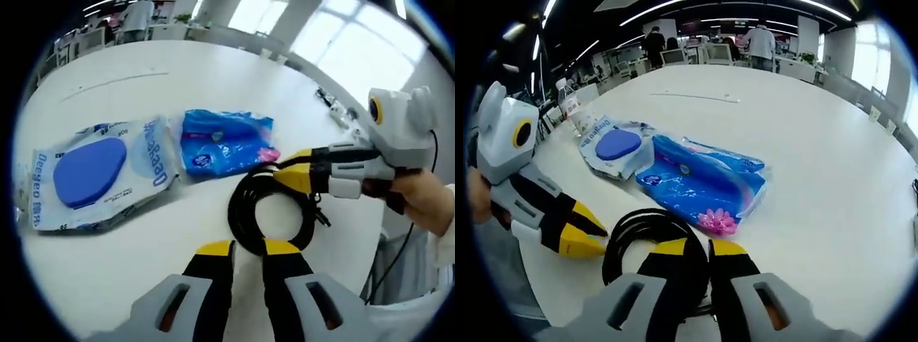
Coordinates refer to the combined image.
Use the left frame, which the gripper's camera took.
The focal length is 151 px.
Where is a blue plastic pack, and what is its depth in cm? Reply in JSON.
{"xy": [224, 141], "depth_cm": 17.9}
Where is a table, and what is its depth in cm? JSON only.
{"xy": [213, 78], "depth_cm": 30.3}
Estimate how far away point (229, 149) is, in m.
0.177
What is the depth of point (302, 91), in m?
0.587
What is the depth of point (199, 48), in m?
0.467
